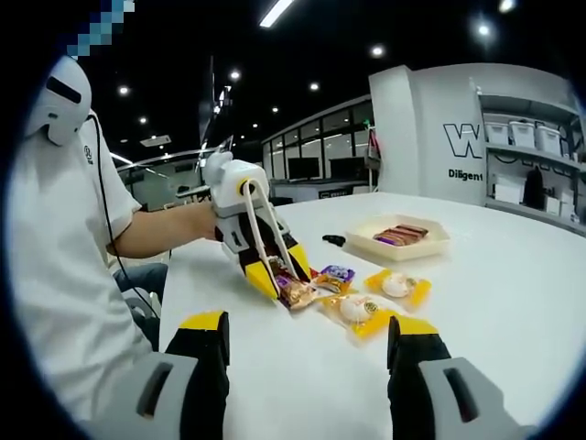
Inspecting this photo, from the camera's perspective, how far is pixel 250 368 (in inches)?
4.73

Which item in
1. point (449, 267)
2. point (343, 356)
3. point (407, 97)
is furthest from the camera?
point (407, 97)

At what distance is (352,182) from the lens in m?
2.598

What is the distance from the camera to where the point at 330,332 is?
16.0 cm

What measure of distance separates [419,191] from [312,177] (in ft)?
5.680

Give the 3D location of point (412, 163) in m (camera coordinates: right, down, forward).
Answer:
(1.441, -0.847, 2.156)

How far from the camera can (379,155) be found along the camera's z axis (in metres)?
2.487

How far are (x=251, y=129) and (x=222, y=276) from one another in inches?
217.21

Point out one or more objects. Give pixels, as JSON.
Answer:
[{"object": "table", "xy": [513, 274]}]

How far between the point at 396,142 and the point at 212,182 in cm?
270.5

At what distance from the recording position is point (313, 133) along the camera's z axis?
4.386m

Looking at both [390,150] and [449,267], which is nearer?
[449,267]

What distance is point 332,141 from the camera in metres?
4.000

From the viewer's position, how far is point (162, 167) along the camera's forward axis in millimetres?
4257

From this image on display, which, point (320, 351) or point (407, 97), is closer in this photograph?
point (320, 351)

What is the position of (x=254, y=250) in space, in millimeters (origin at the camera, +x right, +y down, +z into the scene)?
(-58, 27, 222)

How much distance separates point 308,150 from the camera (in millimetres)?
4655

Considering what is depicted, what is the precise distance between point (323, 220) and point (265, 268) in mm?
370
